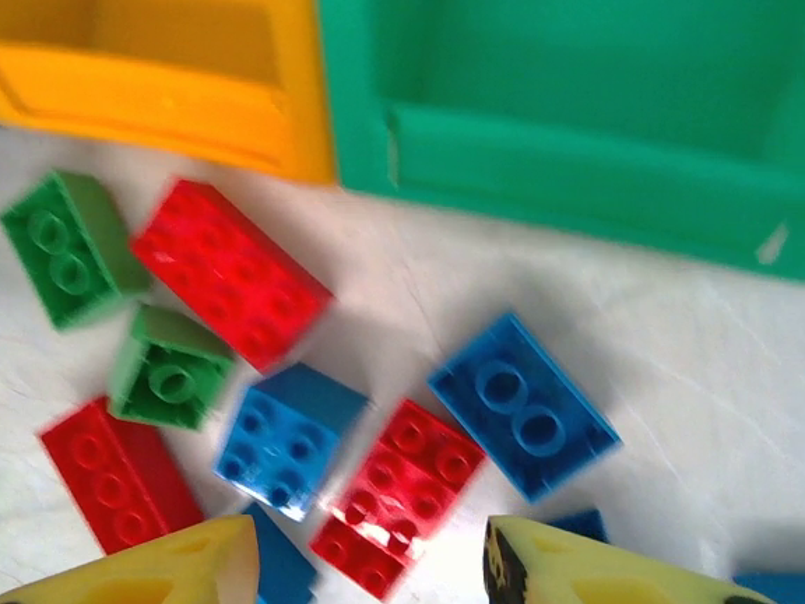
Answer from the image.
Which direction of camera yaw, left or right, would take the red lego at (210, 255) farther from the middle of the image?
right
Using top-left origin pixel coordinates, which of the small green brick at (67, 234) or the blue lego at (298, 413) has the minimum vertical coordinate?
the small green brick
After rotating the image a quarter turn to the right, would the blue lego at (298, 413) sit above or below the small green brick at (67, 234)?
below
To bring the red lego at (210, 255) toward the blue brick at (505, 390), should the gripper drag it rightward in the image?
yes
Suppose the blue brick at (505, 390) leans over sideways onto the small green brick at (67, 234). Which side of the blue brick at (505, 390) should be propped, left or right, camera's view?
left
